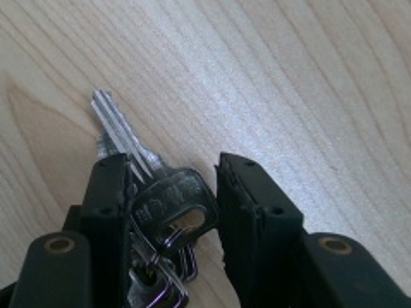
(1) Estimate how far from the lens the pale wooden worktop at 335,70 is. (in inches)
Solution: I'd say 5.2 inches.
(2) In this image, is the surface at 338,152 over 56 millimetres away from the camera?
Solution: Yes.
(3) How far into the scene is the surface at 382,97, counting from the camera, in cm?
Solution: About 13.4 centimetres from the camera.
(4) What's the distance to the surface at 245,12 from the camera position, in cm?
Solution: The depth is 12.6 centimetres.
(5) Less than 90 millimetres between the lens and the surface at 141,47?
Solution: No.
